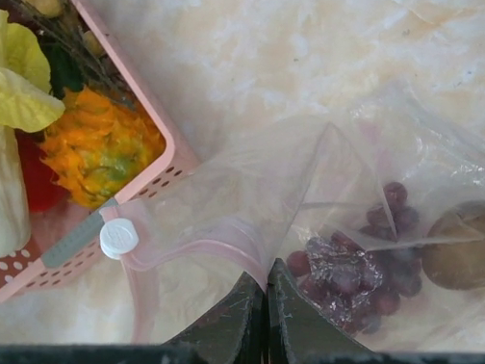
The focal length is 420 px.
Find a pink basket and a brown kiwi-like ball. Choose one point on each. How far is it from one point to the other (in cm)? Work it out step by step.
Pink basket: pixel (61, 250), depth ≈ 32.6 cm
Brown kiwi-like ball: pixel (469, 264), depth ≈ 31.5 cm
Offset in the image plane ≈ 31.6 cm
Depth offset = 32.6 − 31.5 = 1.1 cm
Straight-line distance = √(offset in the image plane² + depth offset²) = √(31.6² + 1.1²) = 31.6 cm
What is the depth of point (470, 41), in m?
0.353
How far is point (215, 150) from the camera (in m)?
0.397
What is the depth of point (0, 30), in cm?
30.2
